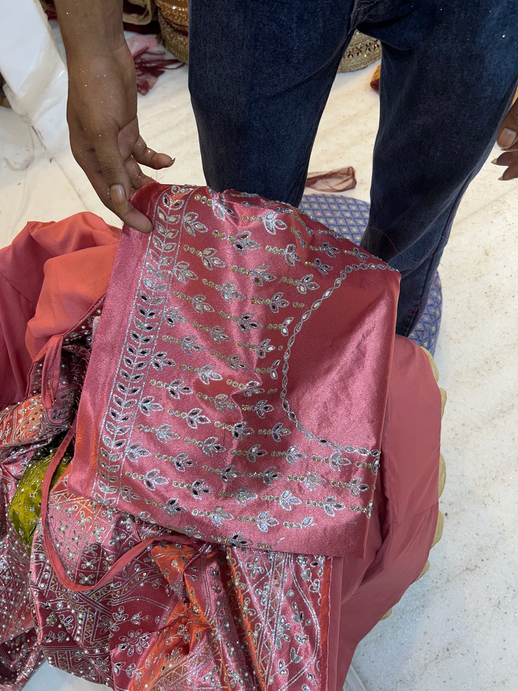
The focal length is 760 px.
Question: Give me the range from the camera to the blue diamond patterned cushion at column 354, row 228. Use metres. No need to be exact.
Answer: 1.22 metres from the camera.

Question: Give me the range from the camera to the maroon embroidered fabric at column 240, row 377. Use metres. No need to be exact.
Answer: 0.75 metres from the camera.

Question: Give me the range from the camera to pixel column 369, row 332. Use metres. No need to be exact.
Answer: 0.74 metres from the camera.

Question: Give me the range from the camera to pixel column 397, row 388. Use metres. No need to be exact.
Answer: 0.87 metres from the camera.

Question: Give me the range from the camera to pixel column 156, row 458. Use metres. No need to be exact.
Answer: 0.74 metres from the camera.

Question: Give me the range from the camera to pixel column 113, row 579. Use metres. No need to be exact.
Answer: 0.78 metres from the camera.

